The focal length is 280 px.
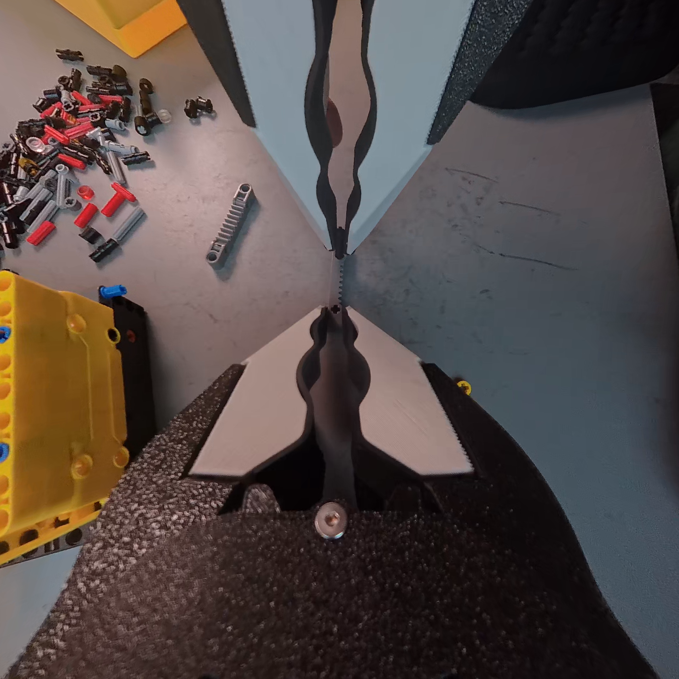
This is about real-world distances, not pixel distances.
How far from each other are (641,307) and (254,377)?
21.5 centimetres

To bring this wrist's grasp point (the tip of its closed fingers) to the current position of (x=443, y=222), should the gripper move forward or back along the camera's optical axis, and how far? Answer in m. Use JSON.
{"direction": "forward", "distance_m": 0.023}

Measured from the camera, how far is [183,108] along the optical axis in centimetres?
19.4

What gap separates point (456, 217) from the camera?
6.96 inches

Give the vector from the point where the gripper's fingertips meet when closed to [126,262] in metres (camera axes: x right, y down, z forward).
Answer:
(-0.124, -0.030, 0.013)

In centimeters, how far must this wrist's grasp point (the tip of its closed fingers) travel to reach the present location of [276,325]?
3.6

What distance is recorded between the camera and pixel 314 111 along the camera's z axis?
97 millimetres

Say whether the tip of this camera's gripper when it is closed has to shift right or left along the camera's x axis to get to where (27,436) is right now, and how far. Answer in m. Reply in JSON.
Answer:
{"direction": "left", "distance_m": 0.085}

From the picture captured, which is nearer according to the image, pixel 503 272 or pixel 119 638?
pixel 119 638

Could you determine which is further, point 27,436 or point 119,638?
point 27,436

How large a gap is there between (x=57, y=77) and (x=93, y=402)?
9.90 inches

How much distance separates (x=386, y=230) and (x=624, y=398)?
15.8cm

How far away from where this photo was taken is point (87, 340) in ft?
0.341

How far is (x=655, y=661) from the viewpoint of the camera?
12.3 cm

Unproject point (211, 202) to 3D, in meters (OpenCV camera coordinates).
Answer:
(-0.080, -0.085, 0.177)

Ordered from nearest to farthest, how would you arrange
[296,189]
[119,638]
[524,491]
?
1. [119,638]
2. [524,491]
3. [296,189]

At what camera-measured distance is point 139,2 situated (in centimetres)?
17.4

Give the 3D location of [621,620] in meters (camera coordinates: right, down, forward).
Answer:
(0.125, 0.124, 0.126)

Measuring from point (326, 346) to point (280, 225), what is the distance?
0.081 m

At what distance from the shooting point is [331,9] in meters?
0.079

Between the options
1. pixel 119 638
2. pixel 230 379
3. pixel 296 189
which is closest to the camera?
pixel 119 638

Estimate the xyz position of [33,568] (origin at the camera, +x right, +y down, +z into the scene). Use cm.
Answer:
(-13.7, 10.2, 12.7)

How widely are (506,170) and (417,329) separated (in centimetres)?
12.6

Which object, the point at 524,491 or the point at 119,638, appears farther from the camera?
the point at 524,491

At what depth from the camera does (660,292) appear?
16.6 cm

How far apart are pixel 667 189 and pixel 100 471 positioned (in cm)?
34.7

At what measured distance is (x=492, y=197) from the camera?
18.1cm
